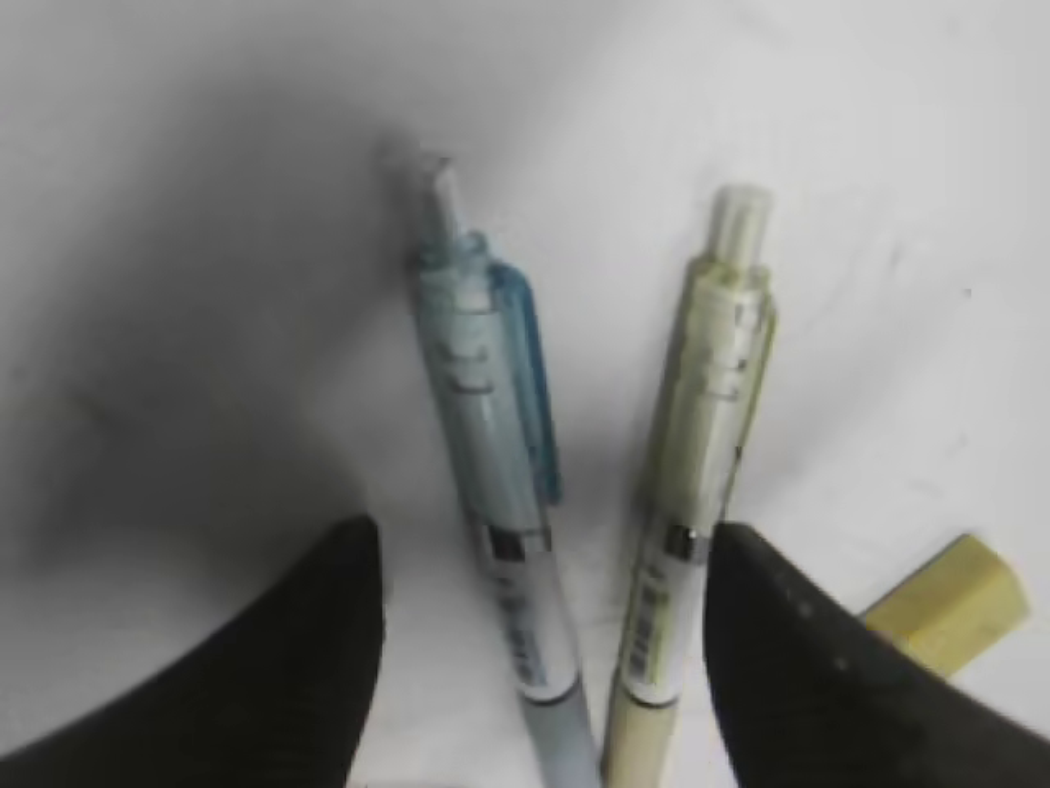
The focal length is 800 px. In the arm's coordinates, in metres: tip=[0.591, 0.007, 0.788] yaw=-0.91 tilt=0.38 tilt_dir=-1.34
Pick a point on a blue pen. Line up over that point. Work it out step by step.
Blue pen: pixel (491, 494)
Going straight down, the gripper lands at: (536, 567)
Error right in the image ≈ -0.007 m
Error up in the image ≈ 0.014 m
Image right, in the arm's axes = (cos(yaw), sin(yaw)) = (cos(-0.91), sin(-0.91)) = (0.614, -0.790)
Image up, in the arm's axes = (-sin(yaw), cos(yaw)) = (0.790, 0.614)
Move = error right · image right + error up · image up = -0.007 · (0.614, -0.790) + 0.014 · (0.790, 0.614) = (0.007, 0.014) m
Goal = tip + move = (0.591, 0.007) + (0.007, 0.014) = (0.598, 0.021) m
Length of the move = √(0.007² + 0.014²) = 0.016 m
Lined up before moving (within 0.02 m)? 0.016 < 0.02, so yes
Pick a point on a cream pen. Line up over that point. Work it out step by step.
Cream pen: pixel (699, 476)
Going straight down, the gripper lands at: (536, 567)
Error right in the image ≈ 0.026 m
Error up in the image ≈ 0.011 m
Image right, in the arm's axes = (cos(yaw), sin(yaw)) = (cos(-0.91), sin(-0.91)) = (0.614, -0.790)
Image up, in the arm's axes = (-sin(yaw), cos(yaw)) = (0.790, 0.614)
Move = error right · image right + error up · image up = 0.026 · (0.614, -0.790) + 0.011 · (0.790, 0.614) = (0.025, -0.014) m
Goal = tip + move = (0.591, 0.007) + (0.025, -0.014) = (0.616, -0.007) m
Length of the move = √(0.025² + (-0.014)²) = 0.029 m
Lined up before moving (within 0.02 m)? 0.029 ≥ 0.02, so no
